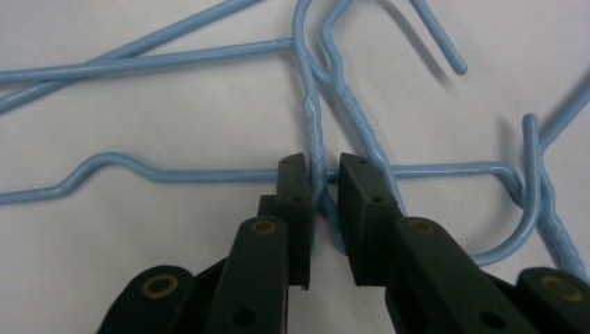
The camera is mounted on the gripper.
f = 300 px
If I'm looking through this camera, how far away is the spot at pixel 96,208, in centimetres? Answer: The depth is 11.2 centimetres.
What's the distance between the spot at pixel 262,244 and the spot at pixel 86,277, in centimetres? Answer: It's about 8.8 centimetres.
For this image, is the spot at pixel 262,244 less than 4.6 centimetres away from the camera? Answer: no
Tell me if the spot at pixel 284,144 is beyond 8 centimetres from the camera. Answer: yes
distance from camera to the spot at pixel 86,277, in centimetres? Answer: Approximately 11.0 centimetres.
